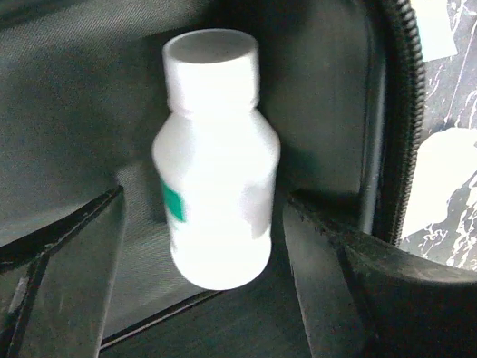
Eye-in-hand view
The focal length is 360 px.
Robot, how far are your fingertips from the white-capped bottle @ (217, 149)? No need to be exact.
0.04 m
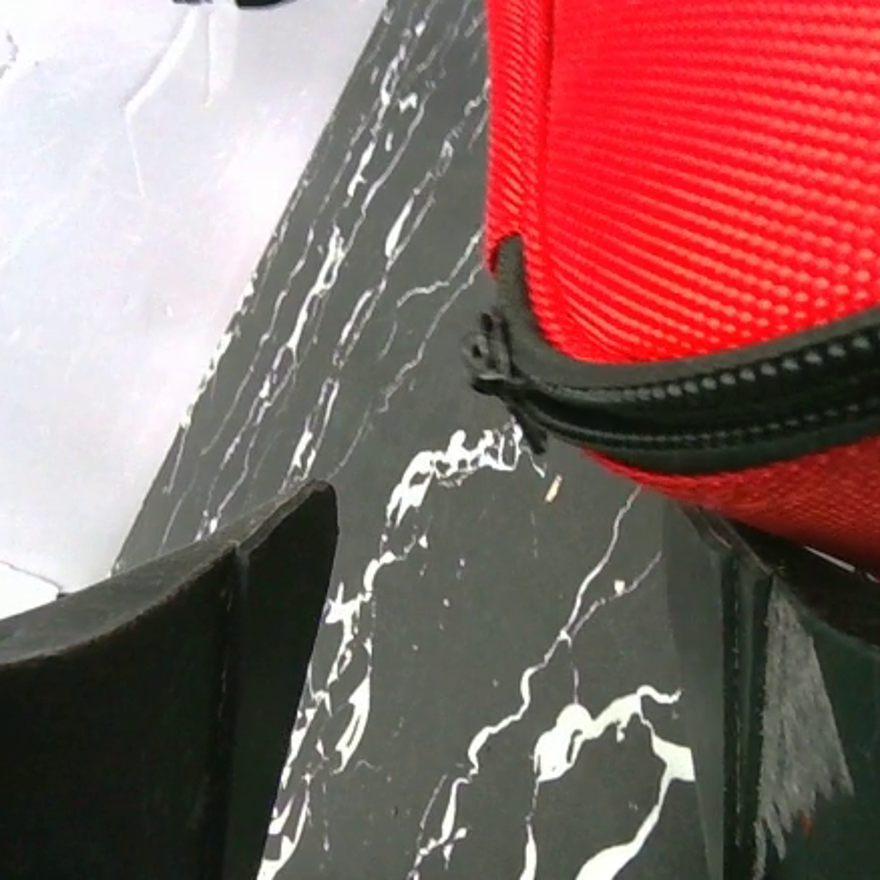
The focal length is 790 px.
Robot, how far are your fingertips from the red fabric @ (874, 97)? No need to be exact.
0.10 m
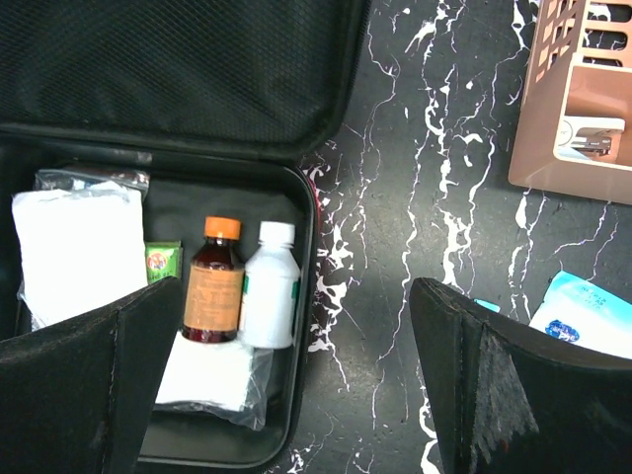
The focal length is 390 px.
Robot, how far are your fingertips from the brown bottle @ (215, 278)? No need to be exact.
0.17 m
